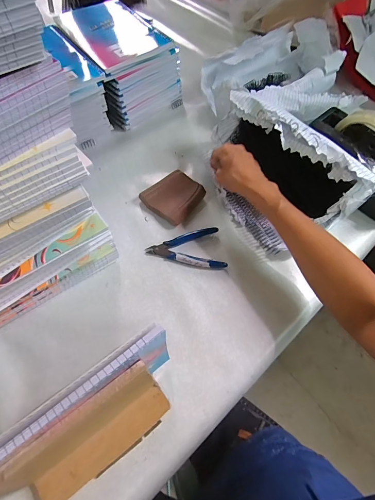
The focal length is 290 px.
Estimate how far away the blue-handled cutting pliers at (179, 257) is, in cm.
46.5
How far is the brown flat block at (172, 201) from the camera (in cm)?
50.8
